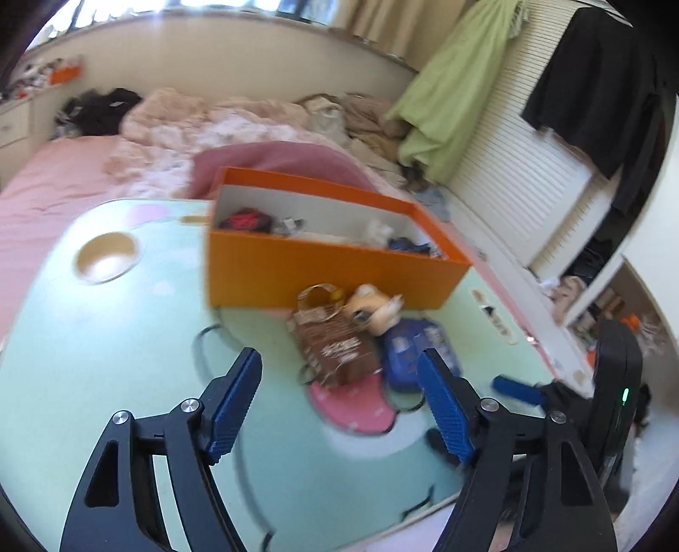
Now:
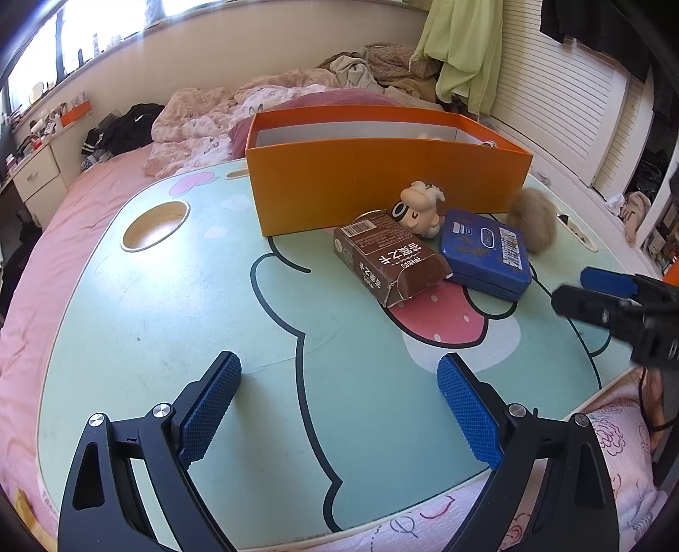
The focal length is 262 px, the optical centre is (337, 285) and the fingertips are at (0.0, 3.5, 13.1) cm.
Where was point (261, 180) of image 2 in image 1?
[218, 257]
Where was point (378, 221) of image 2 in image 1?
[327, 312]
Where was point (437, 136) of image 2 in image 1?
[387, 225]
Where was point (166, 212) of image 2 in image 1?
[119, 241]
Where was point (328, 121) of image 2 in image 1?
[290, 191]
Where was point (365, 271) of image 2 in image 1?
[309, 357]
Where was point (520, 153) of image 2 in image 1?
[461, 263]
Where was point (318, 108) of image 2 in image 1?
[285, 176]
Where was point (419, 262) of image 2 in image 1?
[354, 358]
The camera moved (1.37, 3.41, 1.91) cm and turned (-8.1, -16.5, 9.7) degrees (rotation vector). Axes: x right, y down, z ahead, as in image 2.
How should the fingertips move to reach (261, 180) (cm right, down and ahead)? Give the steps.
In image 1: (218, 257)
Lens distortion: too large to triangulate
Estimated depth ≈ 14.9 cm
Right of the camera ≈ -4.7 cm
Down from the camera ≈ -6.6 cm
Offset = (right, down, depth) − fingertips = (-4.7, -6.6, 14.9) − (0.0, 3.5, 13.1) = (-4.7, -10.1, 1.8) cm
Between the fingers? no
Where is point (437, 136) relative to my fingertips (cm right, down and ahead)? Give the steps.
In image 1: (387, 225)
Lens distortion: too large to triangulate
Estimated depth ≈ 25.2 cm
Right of the camera ≈ 11.6 cm
Down from the camera ≈ -17.2 cm
Offset = (right, down, depth) − fingertips = (11.6, -17.2, 25.2) − (0.0, 3.5, 13.1) = (11.6, -20.7, 12.1) cm
Between the fingers? no
